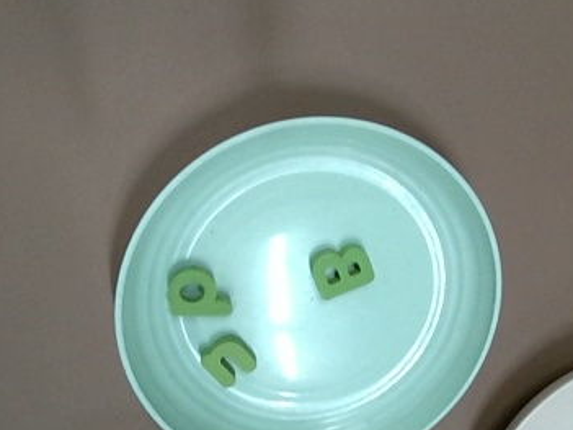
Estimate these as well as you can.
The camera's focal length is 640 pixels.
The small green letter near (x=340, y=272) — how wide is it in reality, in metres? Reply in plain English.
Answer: The true width of the small green letter near (x=340, y=272) is 0.029 m.
